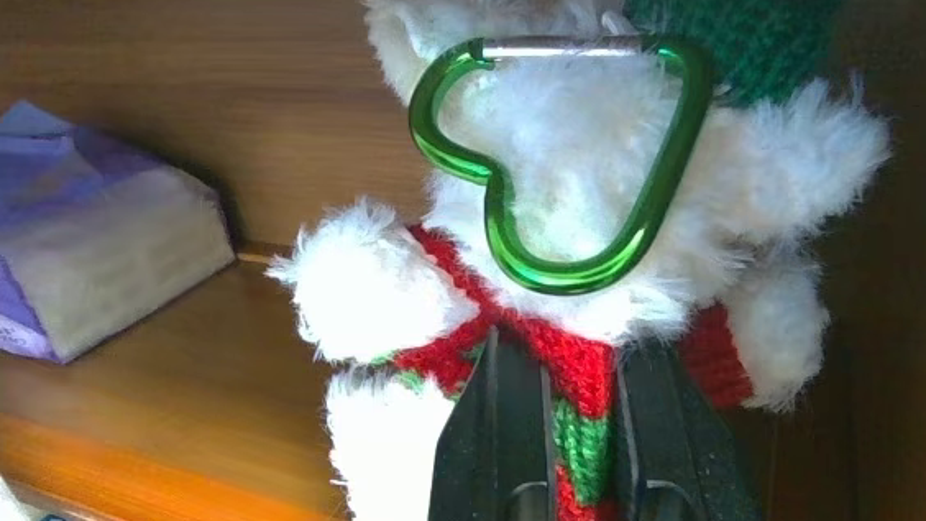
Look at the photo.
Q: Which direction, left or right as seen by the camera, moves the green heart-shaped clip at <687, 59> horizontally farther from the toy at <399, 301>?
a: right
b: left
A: a
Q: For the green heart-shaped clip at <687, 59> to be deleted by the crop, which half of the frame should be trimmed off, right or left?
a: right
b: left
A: a
